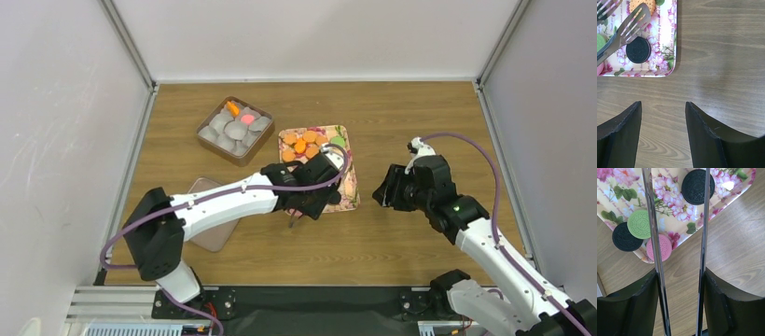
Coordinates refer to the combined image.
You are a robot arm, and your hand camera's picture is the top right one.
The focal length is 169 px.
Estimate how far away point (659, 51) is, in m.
0.282
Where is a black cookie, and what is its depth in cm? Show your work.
Position in the image: (638, 50)
Opposite edges: (628, 58), (649, 43)
Size in the image = √((649 - 628)² + (58 - 43)²) = 26 px
Physical size ≈ 4.6 cm
Distance = focal length · physical size / size in the image = 169 · 4.6 / 26 = 29.9 cm
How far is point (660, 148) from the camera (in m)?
0.301
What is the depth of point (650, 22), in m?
0.284
